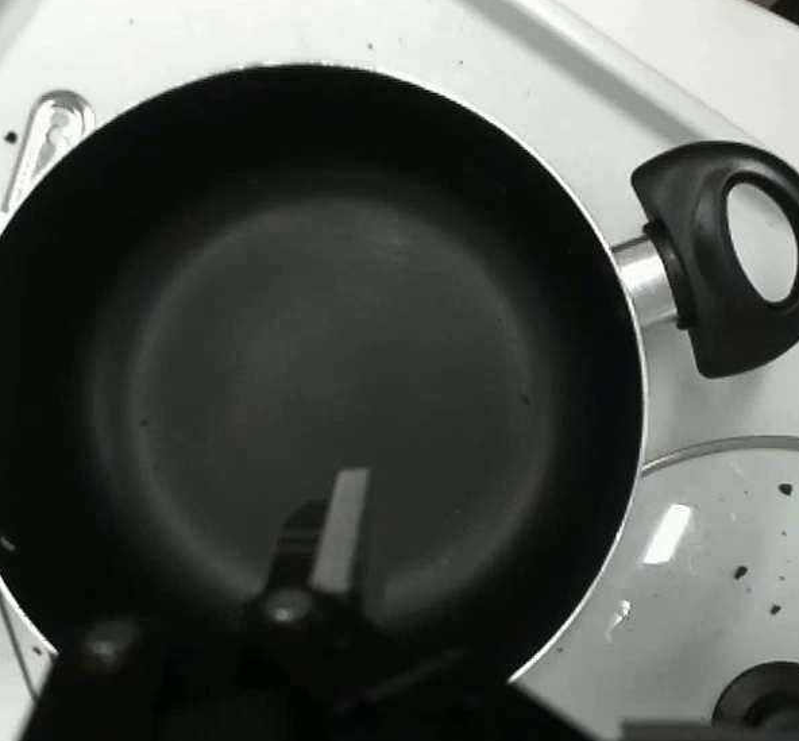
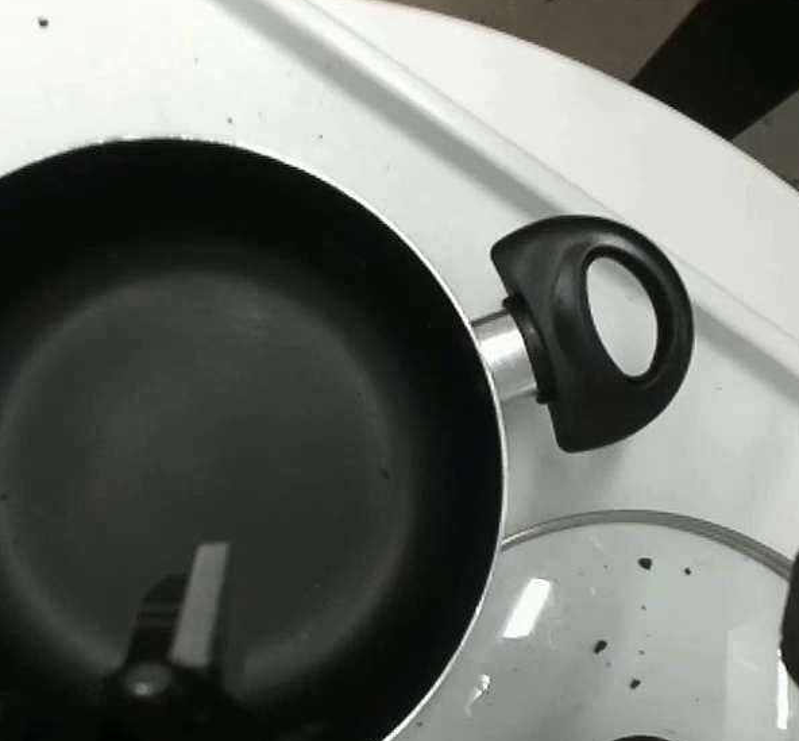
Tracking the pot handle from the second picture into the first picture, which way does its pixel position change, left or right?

right

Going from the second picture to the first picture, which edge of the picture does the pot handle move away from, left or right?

left

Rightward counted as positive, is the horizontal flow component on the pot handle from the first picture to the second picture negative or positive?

negative

